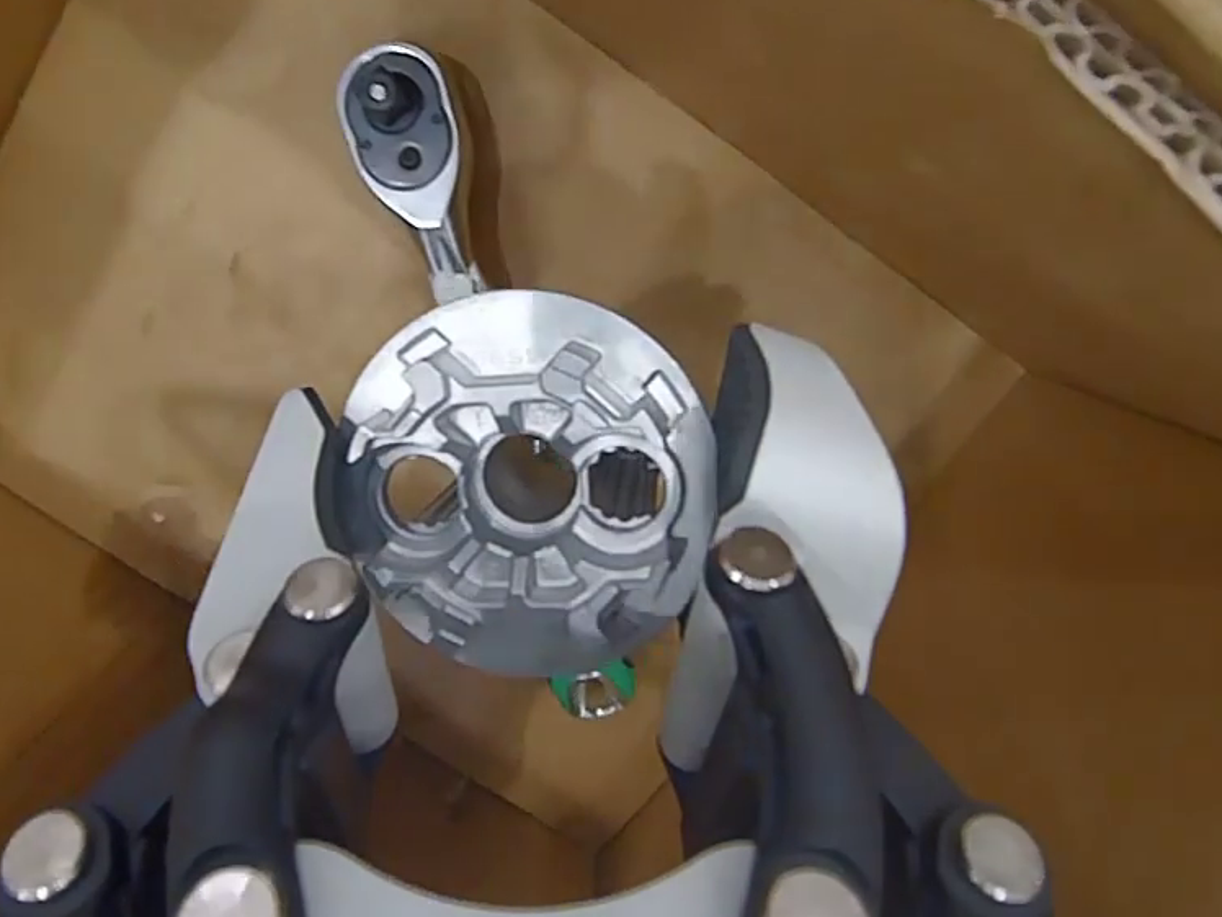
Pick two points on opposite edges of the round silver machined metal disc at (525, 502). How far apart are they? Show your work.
Actual size ≈ 5.5 cm
Opposite edges: (525, 291), (525, 675)
Size in pixels = 675 - 291 = 384 px
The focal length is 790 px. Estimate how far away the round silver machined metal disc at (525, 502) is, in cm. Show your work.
Distance from the camera = focal length × actual size / size in pixels = 790 × 5.5 / 384 = 11.3 cm
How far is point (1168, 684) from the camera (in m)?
0.14
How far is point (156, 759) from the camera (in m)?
0.08
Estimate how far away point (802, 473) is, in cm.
8.9
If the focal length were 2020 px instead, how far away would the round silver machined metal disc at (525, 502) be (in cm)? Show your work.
Distance from the camera = focal length × actual size / size in pixels = 2020 × 5.5 / 384 = 28.9 cm
